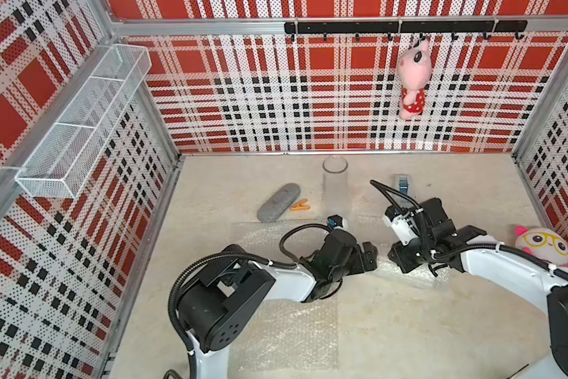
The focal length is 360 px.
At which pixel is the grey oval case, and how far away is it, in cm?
(278, 201), 107.4 cm
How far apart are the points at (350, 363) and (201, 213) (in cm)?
59.9
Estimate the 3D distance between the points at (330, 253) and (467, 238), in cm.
26.7
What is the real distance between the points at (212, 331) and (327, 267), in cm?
30.7
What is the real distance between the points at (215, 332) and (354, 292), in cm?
48.6
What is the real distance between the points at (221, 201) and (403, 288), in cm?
59.6
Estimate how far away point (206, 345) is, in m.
0.498
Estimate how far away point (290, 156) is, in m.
1.283
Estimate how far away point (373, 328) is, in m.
0.869
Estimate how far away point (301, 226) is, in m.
0.878
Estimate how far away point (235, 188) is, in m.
1.148
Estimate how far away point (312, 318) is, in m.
0.881
